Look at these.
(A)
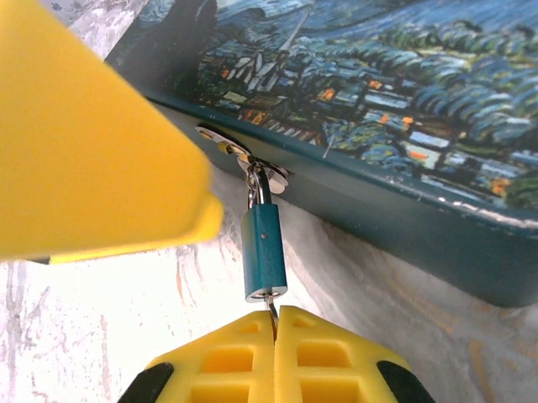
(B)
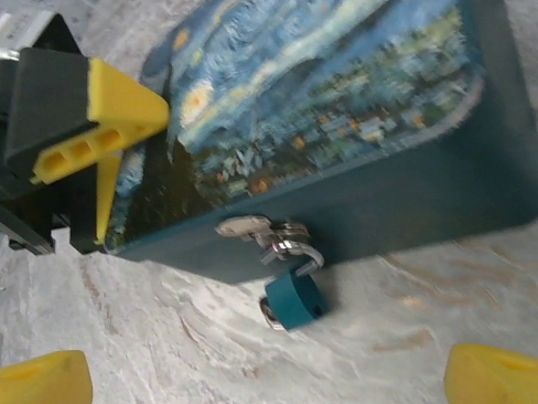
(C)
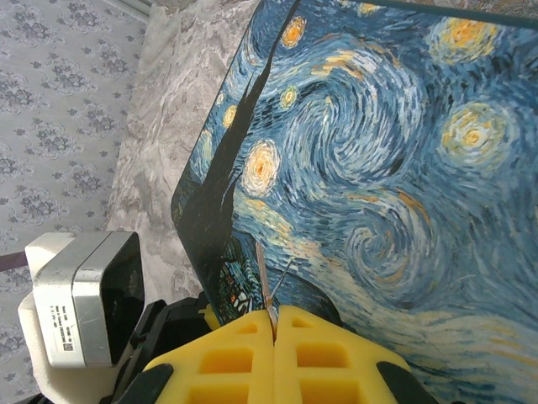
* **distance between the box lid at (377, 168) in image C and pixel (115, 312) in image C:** 4.2 inches
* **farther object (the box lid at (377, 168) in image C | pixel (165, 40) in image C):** pixel (165, 40) in image C
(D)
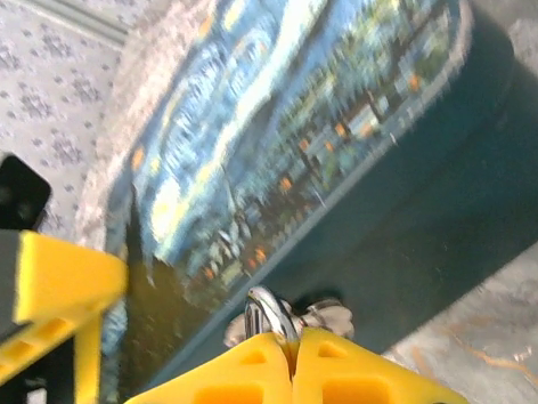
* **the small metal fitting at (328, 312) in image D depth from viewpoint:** 4.6 inches
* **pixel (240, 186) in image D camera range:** 4.8 inches
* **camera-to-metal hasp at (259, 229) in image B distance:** 6.0 inches
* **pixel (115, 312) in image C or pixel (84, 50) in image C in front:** pixel (115, 312) in image C
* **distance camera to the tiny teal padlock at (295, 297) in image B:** 7.1 inches
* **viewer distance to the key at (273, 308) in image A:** 3.6 inches
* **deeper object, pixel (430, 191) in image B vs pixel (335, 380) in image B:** pixel (335, 380) in image B
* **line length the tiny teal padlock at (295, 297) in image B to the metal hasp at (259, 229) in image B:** 1.7 inches
